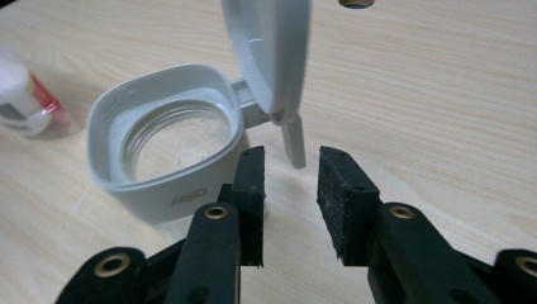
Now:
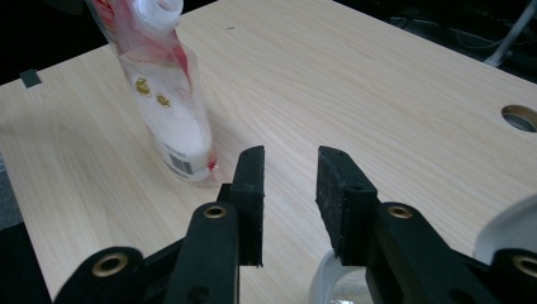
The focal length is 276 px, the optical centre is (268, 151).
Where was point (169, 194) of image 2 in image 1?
[20, 157]
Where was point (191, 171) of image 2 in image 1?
[22, 116]
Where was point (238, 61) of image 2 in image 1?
[88, 24]
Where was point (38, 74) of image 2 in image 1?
out of view
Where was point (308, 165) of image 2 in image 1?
hidden
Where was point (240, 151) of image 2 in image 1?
[96, 98]
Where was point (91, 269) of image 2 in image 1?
on the gripper
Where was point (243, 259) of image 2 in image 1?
on the gripper
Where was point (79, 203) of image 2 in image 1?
out of view
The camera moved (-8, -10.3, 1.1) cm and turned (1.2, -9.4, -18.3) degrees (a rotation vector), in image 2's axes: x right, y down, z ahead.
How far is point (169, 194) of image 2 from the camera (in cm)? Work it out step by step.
Match in image 1: (20, 157)
Lens distortion: small
Without the rotation = (20, 157) rotated by (-1.2, 9.4, 18.3) degrees = (100, 99)
Shift in y = 99 - 194 = -95 px
Pixels from centre = 99 - 151 = -52 px
Depth = (focal length * move down - pixels from centre * move ahead) / shift = (276 * (-10.3) - (-52) * 1.1) / (-95) = (-2842.8 - (-57.2)) / (-95) = -2785.6 / (-95) = 29.3 cm
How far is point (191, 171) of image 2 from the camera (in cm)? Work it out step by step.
Match in image 1: (22, 116)
Lens distortion: small
Without the rotation = (22, 116) rotated by (-1.2, 9.4, 18.3) degrees = (113, 65)
Shift in y = 65 - 171 = -106 px
Pixels from centre = 65 - 151 = -86 px
Depth = (focal length * move down - pixels from centre * move ahead) / shift = (276 * (-10.3) - (-86) * 1.1) / (-106) = (-2842.8 - (-94.6)) / (-106) = -2748.2 / (-106) = 25.9 cm
